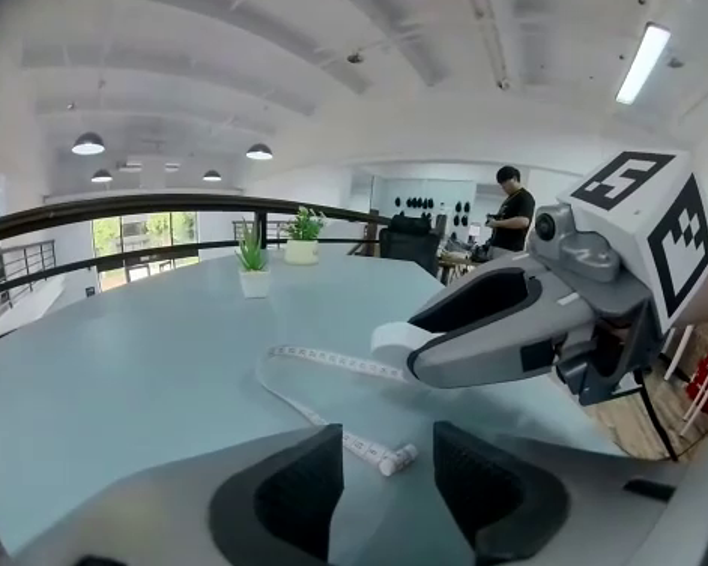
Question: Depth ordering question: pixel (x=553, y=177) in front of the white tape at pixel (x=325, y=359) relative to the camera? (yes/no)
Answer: No

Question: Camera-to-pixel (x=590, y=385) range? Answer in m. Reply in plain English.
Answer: The camera sees pixel (x=590, y=385) at a depth of 0.081 m.

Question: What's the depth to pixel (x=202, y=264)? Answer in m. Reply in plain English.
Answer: The picture puts pixel (x=202, y=264) at a depth of 0.659 m.

